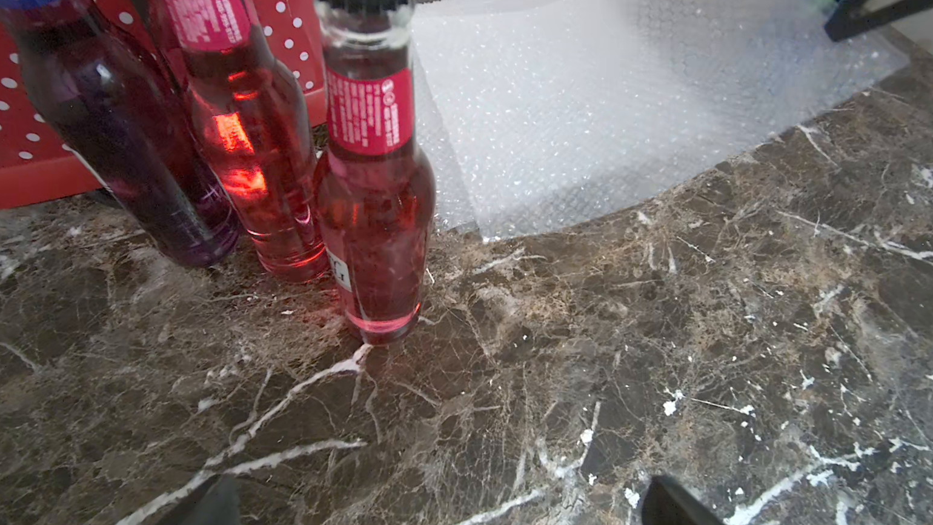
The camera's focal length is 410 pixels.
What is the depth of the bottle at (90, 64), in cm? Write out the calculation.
True size ≈ 4.8 cm
Endpoints: (37, 109), (127, 34)
Size in pixels = √((127 - 37)² + (109 - 34)²) = 117 px
Distance from the camera = focal length · true size / size in pixels = 410 · 4.8 / 117 = 16.8 cm
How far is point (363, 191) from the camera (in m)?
0.154
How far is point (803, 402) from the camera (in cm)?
28.5
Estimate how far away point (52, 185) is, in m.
0.282
